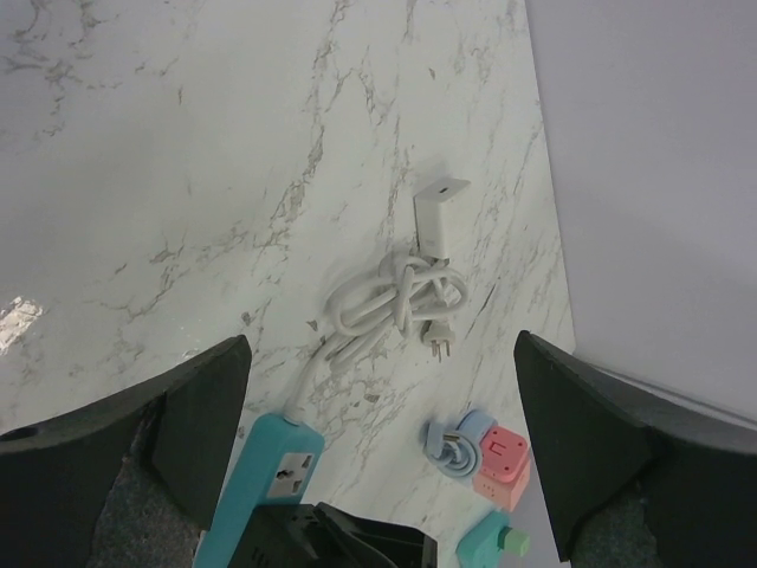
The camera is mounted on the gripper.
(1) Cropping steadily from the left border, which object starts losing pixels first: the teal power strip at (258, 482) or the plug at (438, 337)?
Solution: The teal power strip.
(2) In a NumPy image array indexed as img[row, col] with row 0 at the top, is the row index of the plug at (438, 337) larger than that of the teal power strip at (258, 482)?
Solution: No.
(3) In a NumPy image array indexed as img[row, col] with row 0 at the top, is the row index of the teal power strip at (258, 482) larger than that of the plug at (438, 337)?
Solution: Yes.
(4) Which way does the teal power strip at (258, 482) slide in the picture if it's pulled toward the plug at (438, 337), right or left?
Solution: Right.
